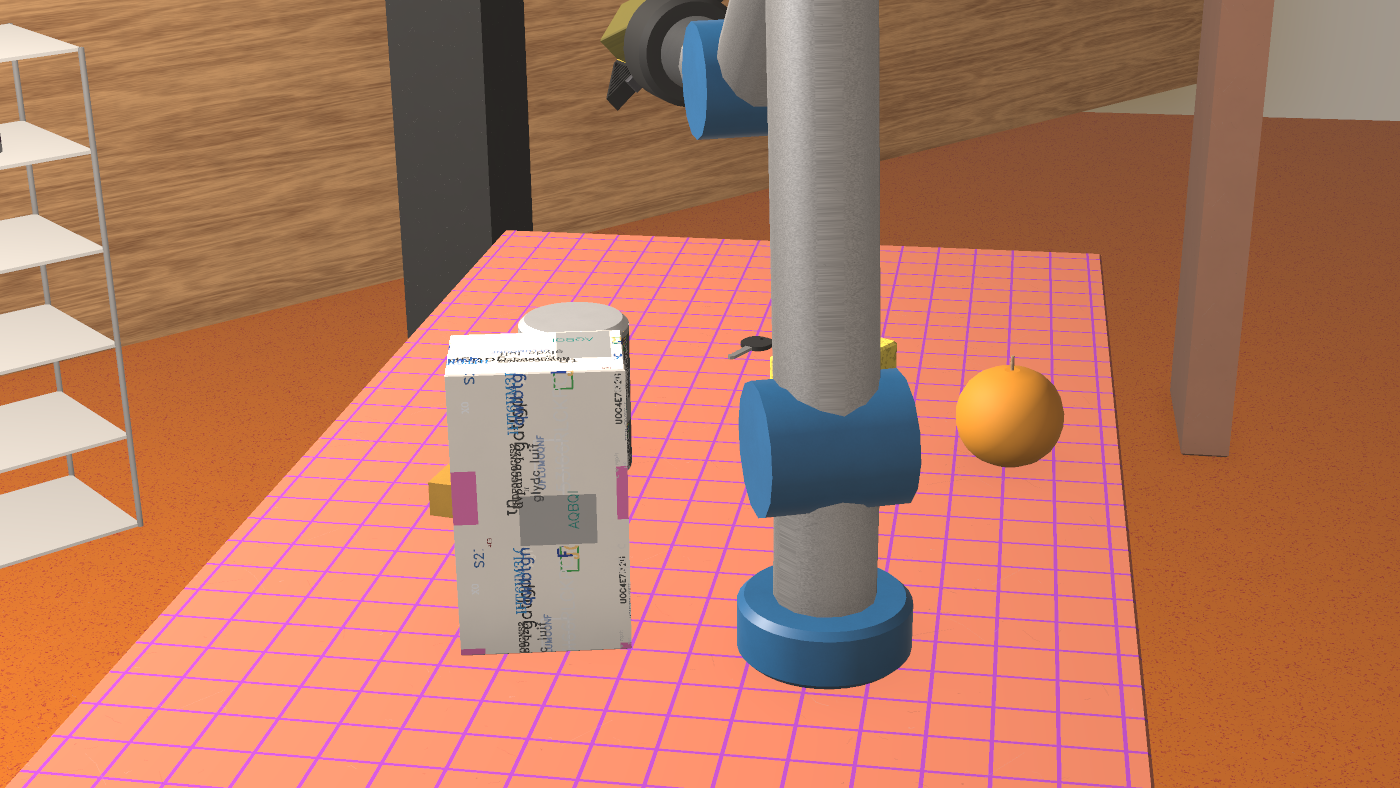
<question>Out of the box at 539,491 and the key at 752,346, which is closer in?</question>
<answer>The box is closer.</answer>
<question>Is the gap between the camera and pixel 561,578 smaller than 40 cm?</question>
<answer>No.</answer>
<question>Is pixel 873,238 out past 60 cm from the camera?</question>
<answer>Yes.</answer>
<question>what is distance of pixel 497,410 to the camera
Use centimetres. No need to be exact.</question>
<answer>Pixel 497,410 sits about 103 cm away.</answer>
